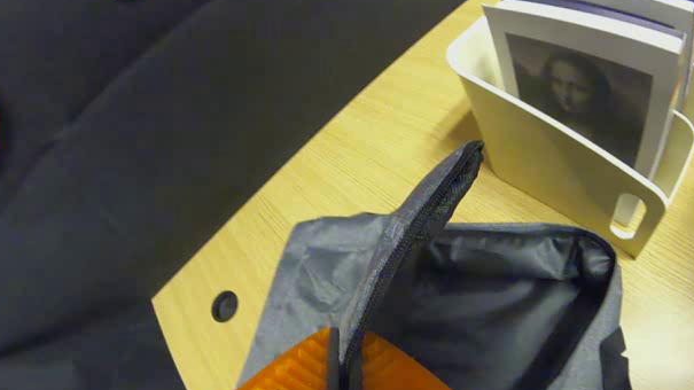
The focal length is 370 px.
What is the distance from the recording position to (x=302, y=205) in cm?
56.7

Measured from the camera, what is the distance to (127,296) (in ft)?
1.847

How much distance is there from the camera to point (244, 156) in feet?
1.853

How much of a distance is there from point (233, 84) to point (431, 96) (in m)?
0.311

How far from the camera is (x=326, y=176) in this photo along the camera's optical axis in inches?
22.79

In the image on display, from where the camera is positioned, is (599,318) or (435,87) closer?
(599,318)

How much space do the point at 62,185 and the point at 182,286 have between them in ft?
1.005

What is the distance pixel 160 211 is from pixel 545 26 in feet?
1.840

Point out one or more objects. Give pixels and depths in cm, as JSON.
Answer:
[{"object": "bookshelf", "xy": [579, 160], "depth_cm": 26.7}]

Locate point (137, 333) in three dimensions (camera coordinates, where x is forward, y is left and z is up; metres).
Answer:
(0.602, 0.418, -0.320)

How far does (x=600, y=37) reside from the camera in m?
0.191

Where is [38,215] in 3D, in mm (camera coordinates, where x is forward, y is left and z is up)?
(375, 427, -36)

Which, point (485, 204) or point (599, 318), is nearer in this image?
point (599, 318)

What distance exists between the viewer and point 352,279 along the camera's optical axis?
42.3 centimetres

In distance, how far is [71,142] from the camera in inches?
14.25

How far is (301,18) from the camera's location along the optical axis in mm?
475

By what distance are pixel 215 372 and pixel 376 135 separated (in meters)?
0.490
